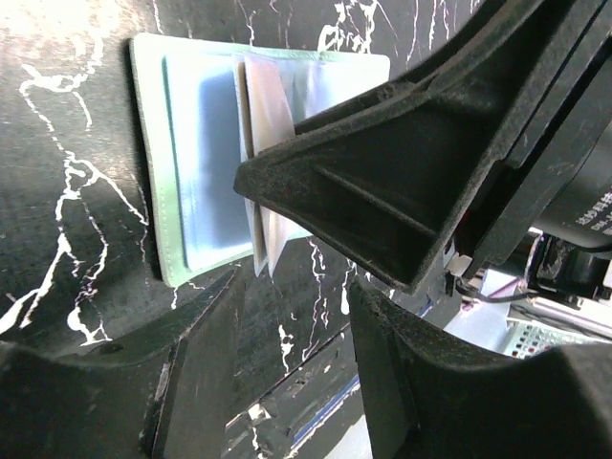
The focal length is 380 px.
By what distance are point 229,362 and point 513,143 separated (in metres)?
0.106

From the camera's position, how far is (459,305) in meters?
0.506

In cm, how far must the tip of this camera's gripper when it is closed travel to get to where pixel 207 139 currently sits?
7.4

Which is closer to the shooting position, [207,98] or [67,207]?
[67,207]

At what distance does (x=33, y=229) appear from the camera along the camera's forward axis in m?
0.131

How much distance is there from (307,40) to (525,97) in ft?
0.451

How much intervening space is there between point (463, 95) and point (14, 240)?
151 millimetres

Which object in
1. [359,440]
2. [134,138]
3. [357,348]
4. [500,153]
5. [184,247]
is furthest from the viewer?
[359,440]

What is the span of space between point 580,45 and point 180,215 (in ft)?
0.484

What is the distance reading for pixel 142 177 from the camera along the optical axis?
155 mm

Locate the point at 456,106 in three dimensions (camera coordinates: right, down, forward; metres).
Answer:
(0.044, -0.035, 0.104)

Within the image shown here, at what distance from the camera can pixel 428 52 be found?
0.952 feet

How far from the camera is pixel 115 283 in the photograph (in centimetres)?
15.7

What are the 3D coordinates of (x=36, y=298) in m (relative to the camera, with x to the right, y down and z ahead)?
(-0.097, 0.025, 0.137)

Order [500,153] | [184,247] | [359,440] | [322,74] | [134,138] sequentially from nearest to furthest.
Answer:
[500,153] < [134,138] < [184,247] < [322,74] < [359,440]

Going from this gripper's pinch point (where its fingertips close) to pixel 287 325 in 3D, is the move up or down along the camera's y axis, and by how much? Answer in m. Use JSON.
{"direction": "down", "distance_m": 0.043}

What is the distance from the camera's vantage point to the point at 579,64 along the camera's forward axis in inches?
3.44

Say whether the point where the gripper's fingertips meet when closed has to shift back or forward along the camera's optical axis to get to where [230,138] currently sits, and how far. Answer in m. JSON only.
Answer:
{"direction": "forward", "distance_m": 0.026}

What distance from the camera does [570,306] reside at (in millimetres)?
413

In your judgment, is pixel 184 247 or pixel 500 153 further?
pixel 184 247

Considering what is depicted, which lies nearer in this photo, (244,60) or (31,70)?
(31,70)

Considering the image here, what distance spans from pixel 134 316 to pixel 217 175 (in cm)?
7.4

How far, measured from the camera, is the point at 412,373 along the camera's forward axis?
0.215ft

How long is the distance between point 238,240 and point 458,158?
118 mm

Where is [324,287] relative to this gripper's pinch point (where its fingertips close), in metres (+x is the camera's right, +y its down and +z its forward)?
(0.020, 0.021, 0.119)

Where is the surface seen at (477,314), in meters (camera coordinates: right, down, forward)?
(0.278, 0.128, 0.580)

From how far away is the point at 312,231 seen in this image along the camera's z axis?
5.62 inches
